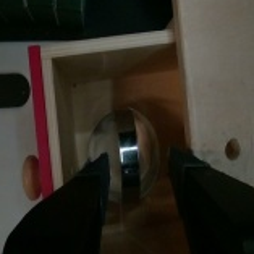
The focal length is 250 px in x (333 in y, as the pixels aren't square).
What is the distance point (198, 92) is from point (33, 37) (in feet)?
0.524

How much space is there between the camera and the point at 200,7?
12.6 centimetres

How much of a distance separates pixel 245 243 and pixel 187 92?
6.7 cm

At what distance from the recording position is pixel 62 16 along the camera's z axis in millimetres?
205

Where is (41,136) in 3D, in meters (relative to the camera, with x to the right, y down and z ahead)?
(-0.045, 0.004, 0.132)

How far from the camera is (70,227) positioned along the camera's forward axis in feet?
0.254

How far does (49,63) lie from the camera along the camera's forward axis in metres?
0.133

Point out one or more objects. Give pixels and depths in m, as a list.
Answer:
- wooden box (251,73): 0.129 m

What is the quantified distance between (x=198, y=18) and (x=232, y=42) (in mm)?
20

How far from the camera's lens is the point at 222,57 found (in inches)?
5.01

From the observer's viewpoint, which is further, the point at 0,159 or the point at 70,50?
the point at 0,159

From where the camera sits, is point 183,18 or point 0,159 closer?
point 183,18

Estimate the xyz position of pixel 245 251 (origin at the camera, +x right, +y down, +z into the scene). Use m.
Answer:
(0.033, 0.026, 0.070)

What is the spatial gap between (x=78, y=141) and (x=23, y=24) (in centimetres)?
8.9

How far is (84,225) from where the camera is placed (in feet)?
0.266

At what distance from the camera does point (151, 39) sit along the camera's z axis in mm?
139

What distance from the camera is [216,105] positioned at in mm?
127

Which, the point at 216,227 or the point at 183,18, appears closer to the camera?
the point at 216,227
